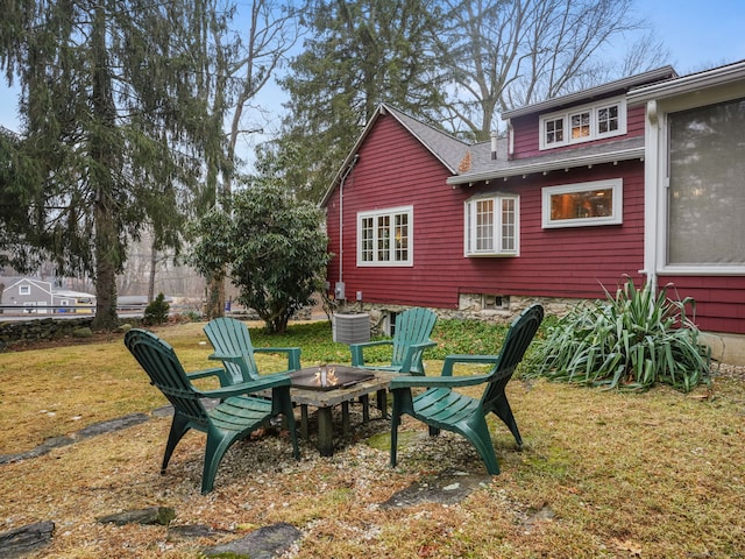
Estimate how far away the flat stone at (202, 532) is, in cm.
195.4
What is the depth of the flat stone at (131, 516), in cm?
210.5
